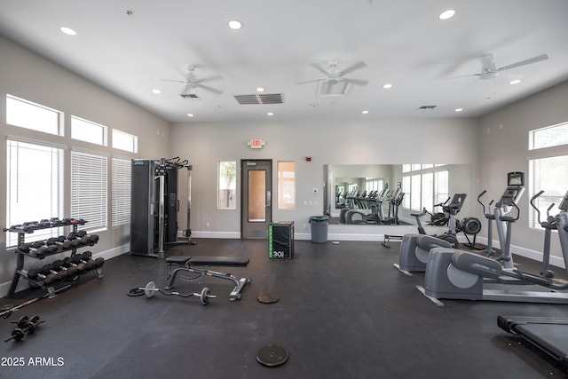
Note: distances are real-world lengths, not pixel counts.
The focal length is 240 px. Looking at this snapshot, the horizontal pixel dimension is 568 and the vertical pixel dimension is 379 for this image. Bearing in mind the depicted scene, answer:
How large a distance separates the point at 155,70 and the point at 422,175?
658cm

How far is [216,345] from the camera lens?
212cm

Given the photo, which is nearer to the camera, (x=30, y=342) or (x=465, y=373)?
(x=465, y=373)

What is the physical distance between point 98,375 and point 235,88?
4.36 metres

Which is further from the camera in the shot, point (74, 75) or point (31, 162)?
point (74, 75)

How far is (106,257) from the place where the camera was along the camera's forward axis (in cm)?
468

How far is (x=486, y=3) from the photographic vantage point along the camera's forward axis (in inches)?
97.0

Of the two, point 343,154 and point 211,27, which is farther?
point 343,154

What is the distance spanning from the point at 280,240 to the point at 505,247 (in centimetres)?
384

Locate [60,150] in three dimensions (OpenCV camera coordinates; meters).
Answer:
(-3.58, -0.63, 3.80)

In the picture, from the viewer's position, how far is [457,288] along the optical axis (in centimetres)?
301

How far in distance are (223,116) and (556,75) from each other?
658 cm

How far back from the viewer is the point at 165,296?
10.2 ft

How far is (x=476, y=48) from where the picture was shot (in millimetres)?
3229

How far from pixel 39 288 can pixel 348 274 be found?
180 inches

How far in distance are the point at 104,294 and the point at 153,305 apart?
2.90 ft

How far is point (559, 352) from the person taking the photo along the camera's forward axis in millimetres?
1826

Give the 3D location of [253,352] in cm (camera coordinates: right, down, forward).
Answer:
(-26, 140, 203)

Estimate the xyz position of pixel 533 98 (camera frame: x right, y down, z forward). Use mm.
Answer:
(5038, -1825, 4777)

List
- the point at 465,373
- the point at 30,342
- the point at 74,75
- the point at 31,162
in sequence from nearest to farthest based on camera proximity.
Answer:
the point at 465,373 < the point at 30,342 < the point at 31,162 < the point at 74,75

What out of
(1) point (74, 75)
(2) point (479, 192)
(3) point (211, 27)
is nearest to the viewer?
(3) point (211, 27)

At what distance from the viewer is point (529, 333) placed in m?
2.09

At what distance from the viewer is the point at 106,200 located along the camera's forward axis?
15.4 ft
